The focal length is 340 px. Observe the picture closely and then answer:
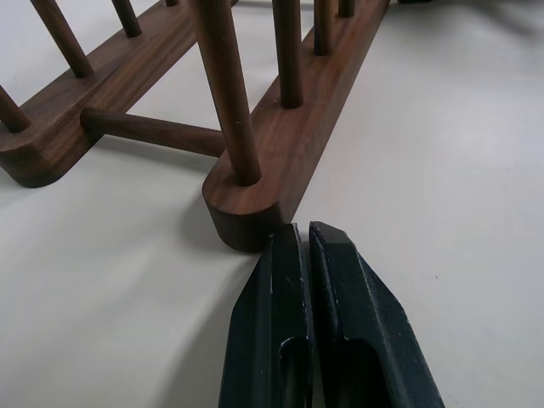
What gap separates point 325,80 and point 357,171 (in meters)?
0.037

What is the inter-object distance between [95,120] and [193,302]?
0.094 meters

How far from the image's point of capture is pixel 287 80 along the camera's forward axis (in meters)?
0.113

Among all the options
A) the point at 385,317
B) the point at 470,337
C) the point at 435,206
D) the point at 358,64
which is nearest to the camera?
the point at 385,317

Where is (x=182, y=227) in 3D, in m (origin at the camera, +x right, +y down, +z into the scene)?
(-0.032, 0.007, 0.120)

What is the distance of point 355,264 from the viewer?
0.239ft

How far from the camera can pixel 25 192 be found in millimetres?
142

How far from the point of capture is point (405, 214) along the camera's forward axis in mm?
116

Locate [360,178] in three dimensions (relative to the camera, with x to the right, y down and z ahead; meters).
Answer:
(0.035, -0.011, 0.129)

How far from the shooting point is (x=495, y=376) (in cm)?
8.3

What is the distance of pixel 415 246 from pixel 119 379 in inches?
3.77

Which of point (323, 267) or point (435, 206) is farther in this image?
point (435, 206)

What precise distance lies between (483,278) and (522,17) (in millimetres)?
181

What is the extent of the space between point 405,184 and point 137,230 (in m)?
0.100

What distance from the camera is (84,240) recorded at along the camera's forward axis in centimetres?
12.1

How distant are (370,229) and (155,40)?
0.505 ft

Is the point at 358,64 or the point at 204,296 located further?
the point at 358,64

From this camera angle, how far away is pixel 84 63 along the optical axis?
0.156 meters

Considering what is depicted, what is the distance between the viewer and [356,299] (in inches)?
2.54

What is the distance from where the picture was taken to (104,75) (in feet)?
0.518

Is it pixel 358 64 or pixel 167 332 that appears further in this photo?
pixel 358 64

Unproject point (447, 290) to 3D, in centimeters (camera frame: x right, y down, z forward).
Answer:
(5.2, 2.5, 9.8)

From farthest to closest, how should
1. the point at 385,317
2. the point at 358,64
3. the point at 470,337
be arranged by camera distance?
the point at 358,64 → the point at 470,337 → the point at 385,317
